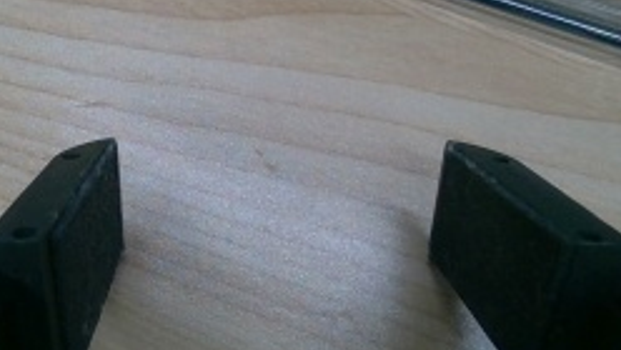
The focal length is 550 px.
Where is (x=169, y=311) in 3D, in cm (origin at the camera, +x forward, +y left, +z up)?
(9.7, 2.6, -2.5)

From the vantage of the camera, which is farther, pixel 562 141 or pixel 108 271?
pixel 562 141

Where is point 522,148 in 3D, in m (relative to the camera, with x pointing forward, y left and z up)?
(0.123, -0.044, 0.006)

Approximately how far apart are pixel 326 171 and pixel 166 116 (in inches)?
1.44

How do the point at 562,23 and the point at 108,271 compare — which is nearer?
the point at 108,271

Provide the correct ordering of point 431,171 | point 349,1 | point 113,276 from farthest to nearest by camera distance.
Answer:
point 349,1 > point 431,171 > point 113,276

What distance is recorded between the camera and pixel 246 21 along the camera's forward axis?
0.431 feet

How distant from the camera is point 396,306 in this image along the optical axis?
10.3 centimetres

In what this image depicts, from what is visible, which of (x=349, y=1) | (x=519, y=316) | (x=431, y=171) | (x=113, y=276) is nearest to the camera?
(x=519, y=316)

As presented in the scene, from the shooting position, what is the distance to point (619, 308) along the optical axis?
7.1cm

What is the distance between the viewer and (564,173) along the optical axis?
12.1 centimetres

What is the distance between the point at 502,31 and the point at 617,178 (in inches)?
1.69

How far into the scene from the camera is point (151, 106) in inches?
4.61

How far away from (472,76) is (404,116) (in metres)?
0.021

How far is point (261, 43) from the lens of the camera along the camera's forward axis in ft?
0.422

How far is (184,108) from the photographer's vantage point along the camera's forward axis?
4.63 inches

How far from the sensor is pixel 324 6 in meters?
0.136

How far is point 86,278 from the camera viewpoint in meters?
0.072

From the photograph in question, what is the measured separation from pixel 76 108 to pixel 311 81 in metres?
0.053

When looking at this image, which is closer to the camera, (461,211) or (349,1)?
(461,211)

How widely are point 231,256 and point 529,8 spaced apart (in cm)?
9.8

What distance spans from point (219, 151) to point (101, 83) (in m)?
0.032

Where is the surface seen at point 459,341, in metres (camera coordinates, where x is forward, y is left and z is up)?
(0.102, -0.026, -0.030)
